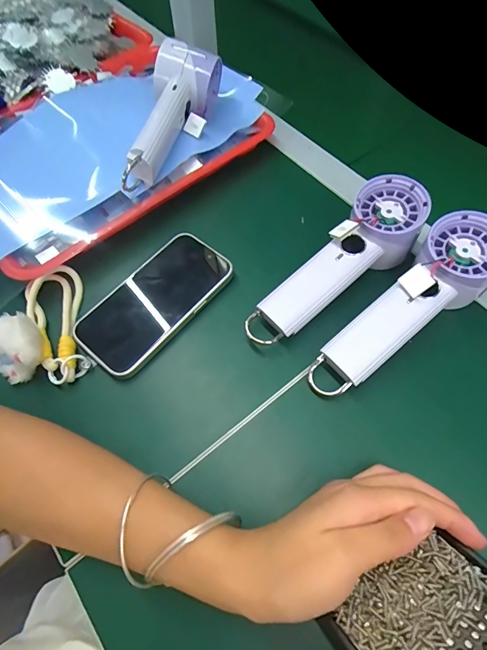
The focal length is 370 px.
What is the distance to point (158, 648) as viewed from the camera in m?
0.239

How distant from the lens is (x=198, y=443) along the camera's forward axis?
290 millimetres

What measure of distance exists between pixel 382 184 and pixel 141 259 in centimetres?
23.3

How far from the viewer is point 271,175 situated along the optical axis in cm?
41.6

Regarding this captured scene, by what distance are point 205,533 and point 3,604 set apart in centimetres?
51.5

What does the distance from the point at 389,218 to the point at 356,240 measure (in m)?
0.033

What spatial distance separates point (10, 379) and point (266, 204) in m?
0.293

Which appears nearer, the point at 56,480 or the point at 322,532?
the point at 322,532

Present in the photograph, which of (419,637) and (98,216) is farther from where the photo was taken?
(98,216)

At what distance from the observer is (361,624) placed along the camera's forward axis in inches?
8.00

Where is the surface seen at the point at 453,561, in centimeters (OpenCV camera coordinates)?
(12.3, 13.8, 21.6)

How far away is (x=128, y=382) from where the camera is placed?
31.4 cm

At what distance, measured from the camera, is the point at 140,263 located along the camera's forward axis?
1.158 ft

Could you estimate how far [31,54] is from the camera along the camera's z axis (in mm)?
464

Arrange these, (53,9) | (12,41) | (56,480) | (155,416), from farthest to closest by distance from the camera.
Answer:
(53,9) → (12,41) → (155,416) → (56,480)

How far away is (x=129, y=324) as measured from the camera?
1.065 feet

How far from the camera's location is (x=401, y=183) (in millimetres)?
333

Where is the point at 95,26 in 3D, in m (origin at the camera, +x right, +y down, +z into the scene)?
(-0.203, -0.406, 0.505)

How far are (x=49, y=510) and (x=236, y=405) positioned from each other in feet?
0.479

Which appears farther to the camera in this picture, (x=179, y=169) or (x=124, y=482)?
(x=179, y=169)

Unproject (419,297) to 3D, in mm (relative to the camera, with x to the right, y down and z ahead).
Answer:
(143, -23, 300)

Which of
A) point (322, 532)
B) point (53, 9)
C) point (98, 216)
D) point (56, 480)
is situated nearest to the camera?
point (322, 532)

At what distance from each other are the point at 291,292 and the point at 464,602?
9.05 inches
